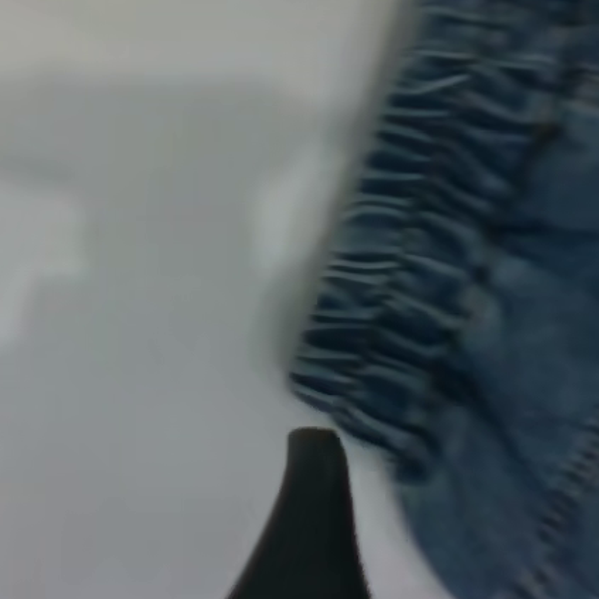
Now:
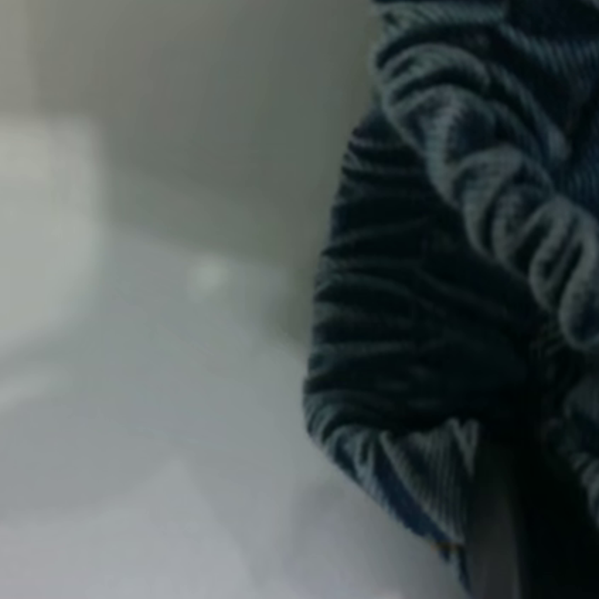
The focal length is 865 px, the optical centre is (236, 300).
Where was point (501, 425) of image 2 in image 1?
on the gripper
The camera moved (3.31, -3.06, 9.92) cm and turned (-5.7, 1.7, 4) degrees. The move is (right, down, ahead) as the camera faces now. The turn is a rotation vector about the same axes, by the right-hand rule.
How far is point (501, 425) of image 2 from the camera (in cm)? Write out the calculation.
Match in image 1: it moves with the camera, so can't triangulate
Estimated depth: about 12.5 cm
